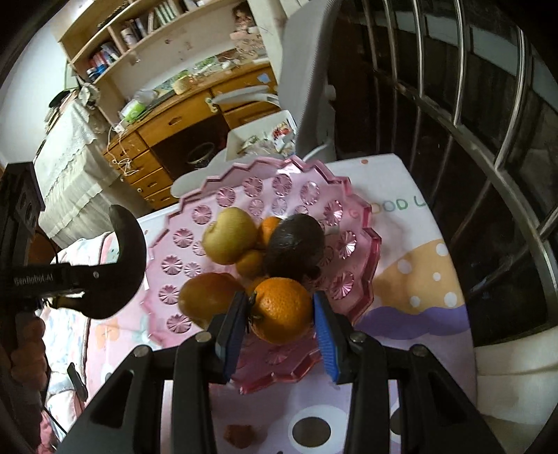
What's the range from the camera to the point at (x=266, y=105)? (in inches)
roughly 35.5 inches
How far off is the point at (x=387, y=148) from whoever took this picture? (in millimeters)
roughly 594 millimeters
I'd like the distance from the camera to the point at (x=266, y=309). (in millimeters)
roughly 113 millimeters
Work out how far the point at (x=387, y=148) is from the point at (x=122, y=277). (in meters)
roughly 0.743 meters
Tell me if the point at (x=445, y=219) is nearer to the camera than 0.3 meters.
no
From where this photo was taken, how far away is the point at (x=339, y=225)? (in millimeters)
roughly 223 millimeters
